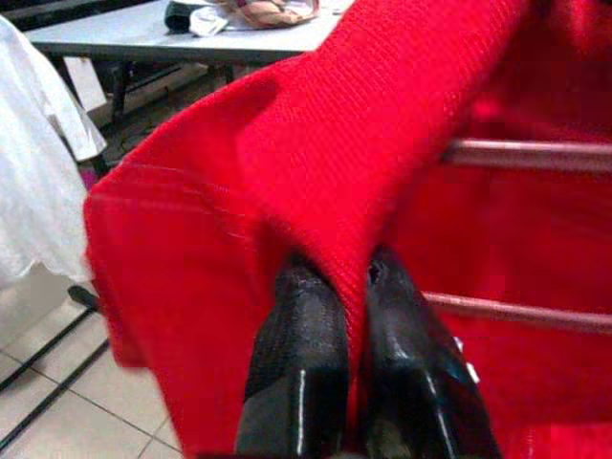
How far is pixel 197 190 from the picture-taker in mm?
117

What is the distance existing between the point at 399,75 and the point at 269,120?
28mm

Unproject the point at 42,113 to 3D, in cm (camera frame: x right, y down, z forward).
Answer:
(-44.9, -20.1, 64.3)

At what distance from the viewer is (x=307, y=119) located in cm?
7.5

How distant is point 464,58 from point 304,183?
3.8 centimetres

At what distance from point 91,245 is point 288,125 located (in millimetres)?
92

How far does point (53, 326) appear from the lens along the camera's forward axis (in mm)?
989

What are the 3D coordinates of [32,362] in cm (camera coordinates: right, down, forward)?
(-65.7, 31.1, 91.2)

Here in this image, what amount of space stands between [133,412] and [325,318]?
0.927m

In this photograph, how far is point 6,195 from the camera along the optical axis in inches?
27.29

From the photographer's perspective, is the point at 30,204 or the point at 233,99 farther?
the point at 30,204

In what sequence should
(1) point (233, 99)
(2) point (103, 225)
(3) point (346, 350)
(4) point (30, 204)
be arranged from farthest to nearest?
(4) point (30, 204) → (2) point (103, 225) → (1) point (233, 99) → (3) point (346, 350)

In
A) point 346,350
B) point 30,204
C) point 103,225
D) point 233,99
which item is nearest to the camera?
point 346,350

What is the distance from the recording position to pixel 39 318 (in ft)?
3.316

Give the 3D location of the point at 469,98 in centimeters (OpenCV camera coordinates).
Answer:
(3.1, -2.6, 7.5)

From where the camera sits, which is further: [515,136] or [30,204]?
[30,204]

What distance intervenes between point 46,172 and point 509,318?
31.49 inches

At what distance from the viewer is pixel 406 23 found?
7.1 cm

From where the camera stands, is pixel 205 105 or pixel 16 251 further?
pixel 16 251

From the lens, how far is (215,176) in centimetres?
10.9

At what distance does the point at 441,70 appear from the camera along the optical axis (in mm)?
71

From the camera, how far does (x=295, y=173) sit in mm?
74

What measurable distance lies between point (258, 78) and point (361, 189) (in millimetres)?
41
